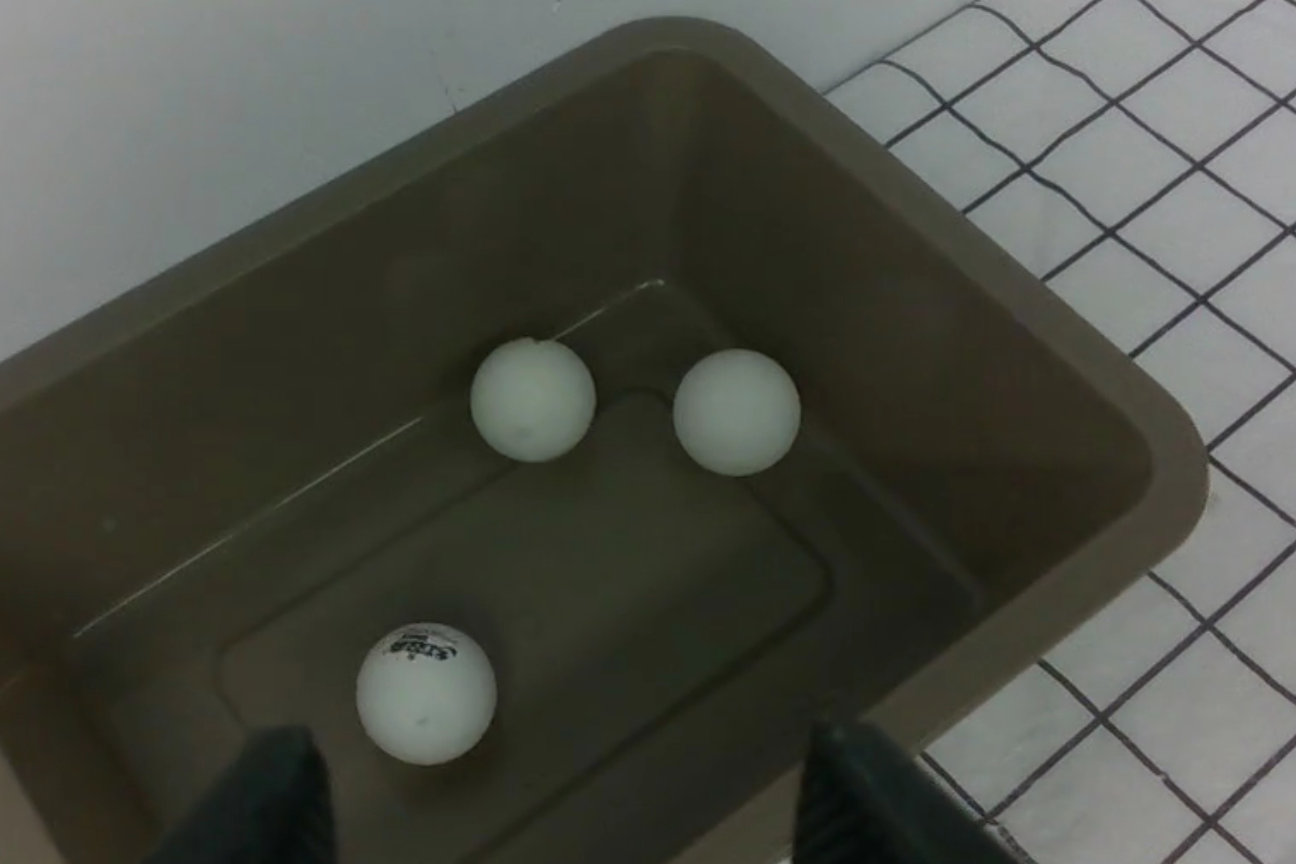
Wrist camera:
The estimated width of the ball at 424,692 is 4 cm.
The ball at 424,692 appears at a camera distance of 43 cm.
